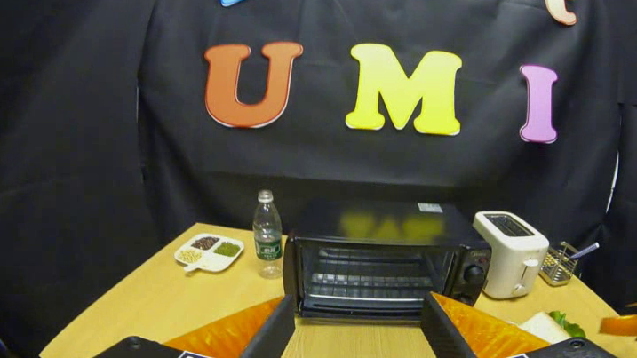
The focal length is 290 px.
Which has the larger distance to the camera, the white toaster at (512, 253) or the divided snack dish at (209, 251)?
That's the divided snack dish.

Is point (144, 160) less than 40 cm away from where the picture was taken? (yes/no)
No

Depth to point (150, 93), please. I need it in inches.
I'd estimate 29.9 in.

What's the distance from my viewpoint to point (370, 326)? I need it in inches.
Point (370, 326) sits about 16.2 in away.

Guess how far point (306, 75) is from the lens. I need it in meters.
Point (306, 75) sits about 0.739 m away.

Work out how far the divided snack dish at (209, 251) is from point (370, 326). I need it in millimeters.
Around 404 mm.

